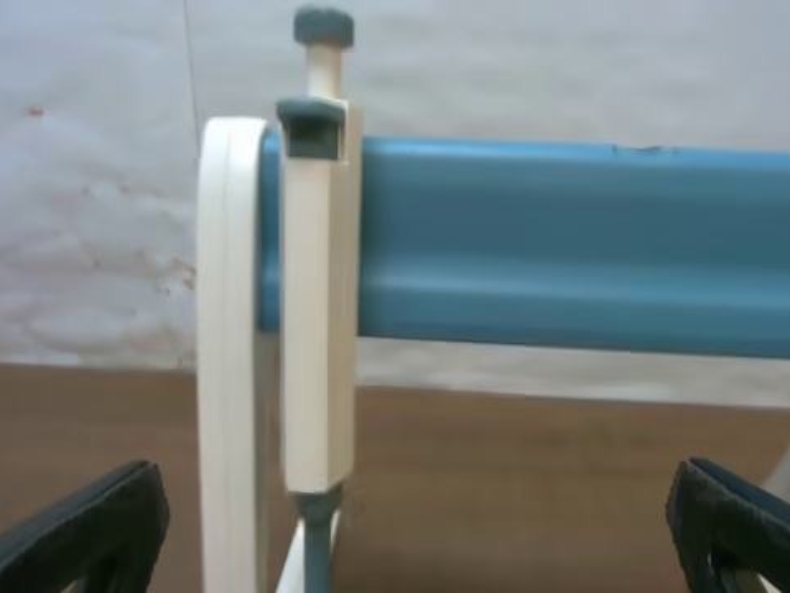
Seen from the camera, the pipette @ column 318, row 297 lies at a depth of 172 millimeters.
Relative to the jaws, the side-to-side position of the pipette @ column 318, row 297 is 33 millimeters to the left.
